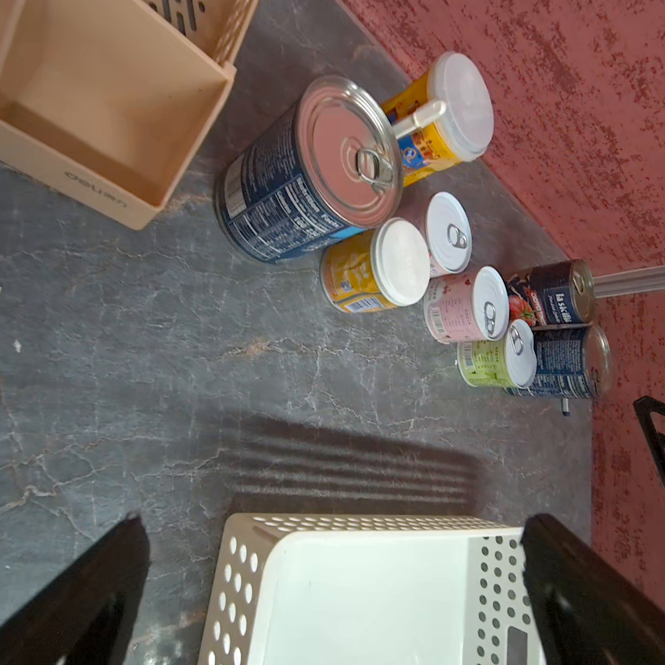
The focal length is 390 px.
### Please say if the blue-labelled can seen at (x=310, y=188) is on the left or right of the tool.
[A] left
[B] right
[A] left

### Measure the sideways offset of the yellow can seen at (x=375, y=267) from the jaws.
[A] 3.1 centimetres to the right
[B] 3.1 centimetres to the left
[A] 3.1 centimetres to the right

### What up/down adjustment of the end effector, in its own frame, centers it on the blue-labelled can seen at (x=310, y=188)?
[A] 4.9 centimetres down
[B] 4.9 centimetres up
[B] 4.9 centimetres up

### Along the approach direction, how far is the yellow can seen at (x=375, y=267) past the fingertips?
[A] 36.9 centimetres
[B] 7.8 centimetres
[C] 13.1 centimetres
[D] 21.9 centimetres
[D] 21.9 centimetres

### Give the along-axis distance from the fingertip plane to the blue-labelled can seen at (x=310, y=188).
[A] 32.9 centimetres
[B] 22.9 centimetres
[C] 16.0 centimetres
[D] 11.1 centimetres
[C] 16.0 centimetres

